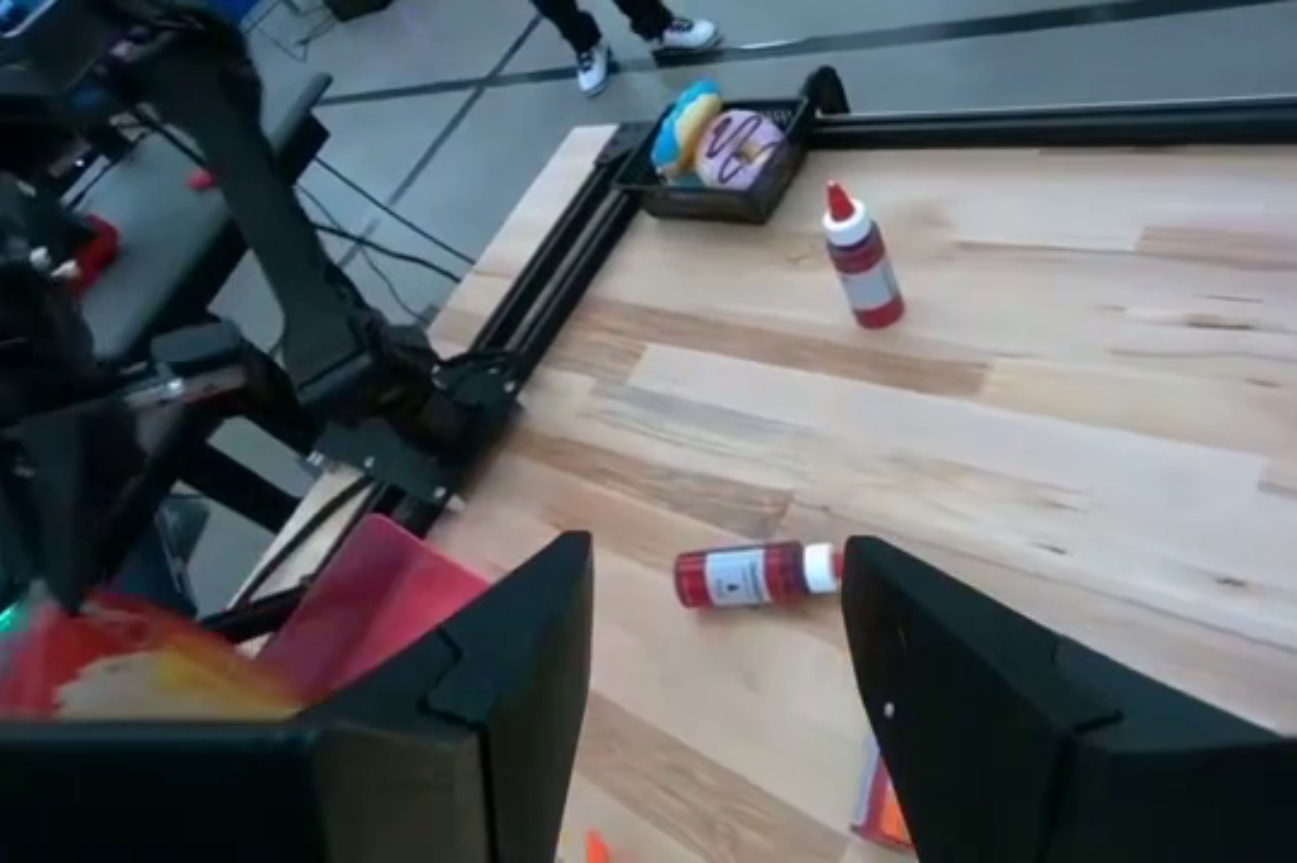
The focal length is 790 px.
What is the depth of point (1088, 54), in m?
1.92
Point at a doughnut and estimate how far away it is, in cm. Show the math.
Location: (738, 143)
Edge pixels: (709, 184), (759, 113)
Size in pixels = √((759 − 709)² + (184 − 113)²) = 87 px
Real size ≈ 7.6 cm
Depth = focal length × real size / size in pixels = 790 × 7.6 / 87 = 69.0 cm
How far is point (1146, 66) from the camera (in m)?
1.81
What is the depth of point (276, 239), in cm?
57.0
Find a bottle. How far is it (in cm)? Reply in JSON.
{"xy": [857, 249], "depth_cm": 50.2}
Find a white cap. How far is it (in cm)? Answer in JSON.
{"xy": [820, 572], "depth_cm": 44.6}
